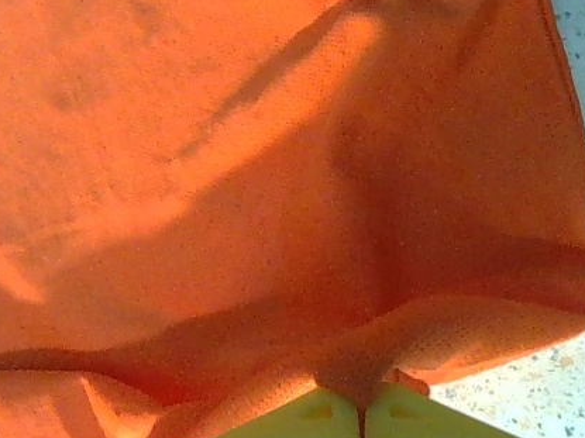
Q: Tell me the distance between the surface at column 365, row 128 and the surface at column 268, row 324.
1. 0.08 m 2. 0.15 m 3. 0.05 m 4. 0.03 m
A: 1.
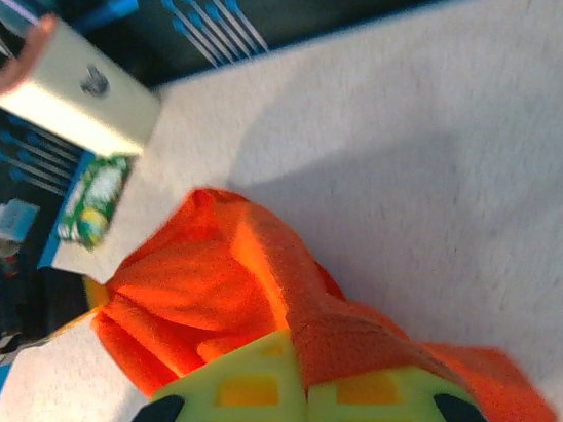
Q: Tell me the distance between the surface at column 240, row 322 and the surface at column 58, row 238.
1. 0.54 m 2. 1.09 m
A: 1.
